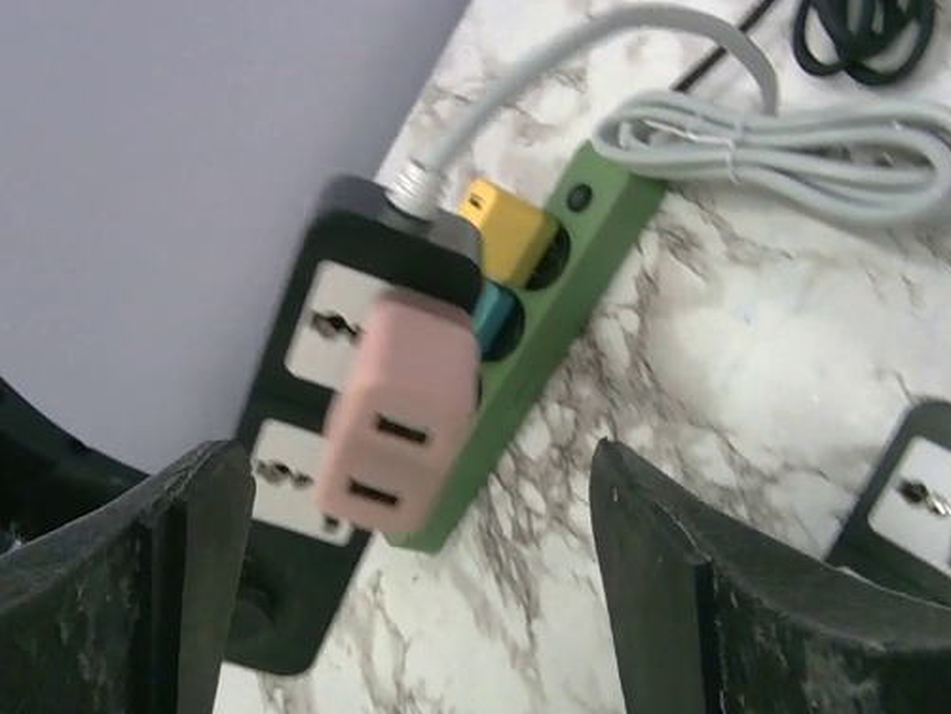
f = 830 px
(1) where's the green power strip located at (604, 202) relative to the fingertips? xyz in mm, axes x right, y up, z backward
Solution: (85, 95, -262)
